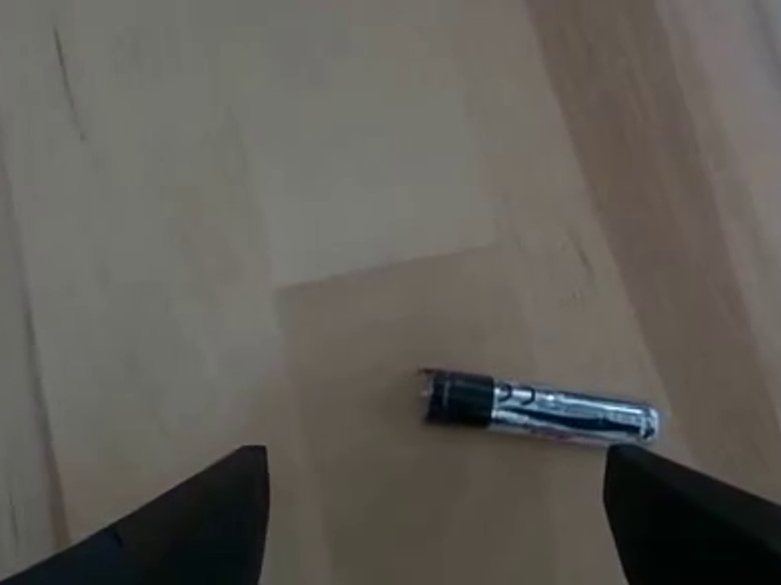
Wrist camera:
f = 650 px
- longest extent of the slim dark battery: 4.6 cm
